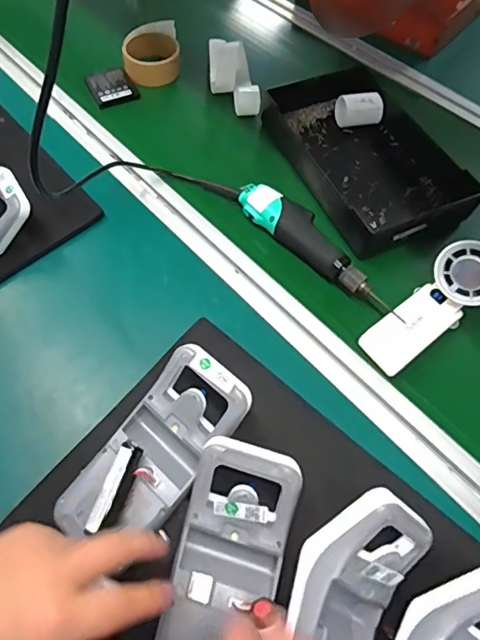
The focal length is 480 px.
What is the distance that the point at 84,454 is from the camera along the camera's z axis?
42.8cm

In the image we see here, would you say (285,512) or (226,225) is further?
(226,225)

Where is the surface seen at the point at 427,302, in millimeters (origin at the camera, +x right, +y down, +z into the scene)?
(190, -24, 516)

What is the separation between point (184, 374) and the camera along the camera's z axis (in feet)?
1.42

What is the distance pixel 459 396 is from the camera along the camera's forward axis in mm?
554

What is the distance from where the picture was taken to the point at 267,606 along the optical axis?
361mm

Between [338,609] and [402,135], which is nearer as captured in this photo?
[338,609]

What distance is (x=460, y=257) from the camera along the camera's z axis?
1.589 ft

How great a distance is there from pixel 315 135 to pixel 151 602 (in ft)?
1.76

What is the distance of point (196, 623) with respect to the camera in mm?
379

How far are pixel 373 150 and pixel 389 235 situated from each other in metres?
0.16

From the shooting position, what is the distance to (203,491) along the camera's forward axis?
396 millimetres

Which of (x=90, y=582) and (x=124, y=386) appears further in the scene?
(x=124, y=386)

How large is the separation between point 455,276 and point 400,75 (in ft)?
1.37

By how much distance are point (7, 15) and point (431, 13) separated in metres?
0.77

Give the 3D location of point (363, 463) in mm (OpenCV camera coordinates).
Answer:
(104, 117, 460)

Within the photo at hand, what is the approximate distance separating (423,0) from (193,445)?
73.7 cm

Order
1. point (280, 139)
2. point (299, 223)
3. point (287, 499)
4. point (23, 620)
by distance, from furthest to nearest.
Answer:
point (280, 139) → point (299, 223) → point (287, 499) → point (23, 620)

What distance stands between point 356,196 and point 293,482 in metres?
0.35

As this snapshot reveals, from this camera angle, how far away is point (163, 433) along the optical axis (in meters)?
0.45

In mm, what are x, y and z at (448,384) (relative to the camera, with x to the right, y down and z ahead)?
(220, 60, 558)

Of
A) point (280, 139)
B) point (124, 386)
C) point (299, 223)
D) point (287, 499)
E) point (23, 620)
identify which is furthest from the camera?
point (280, 139)

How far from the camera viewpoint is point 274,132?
63.9cm
